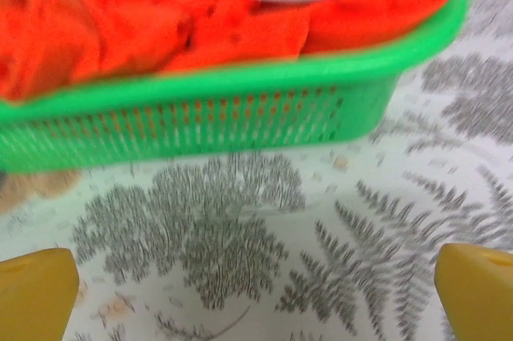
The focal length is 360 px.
Q: Dragging the orange cloth at (56,29) to the left in the image: away from the centre or toward the centre?
A: Away from the centre.
Q: Is it false that the orange cloth at (56,29) sits right of the photo's centre?
A: Yes.
